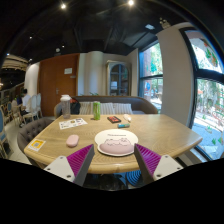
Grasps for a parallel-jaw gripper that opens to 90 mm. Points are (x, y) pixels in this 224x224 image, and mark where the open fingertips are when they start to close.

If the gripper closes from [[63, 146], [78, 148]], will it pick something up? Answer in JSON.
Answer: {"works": false, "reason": "slips"}

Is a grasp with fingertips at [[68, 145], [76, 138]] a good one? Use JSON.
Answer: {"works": false, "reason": "too_narrow"}

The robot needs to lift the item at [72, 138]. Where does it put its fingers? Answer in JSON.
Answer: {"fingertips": [[65, 141], [81, 141]]}

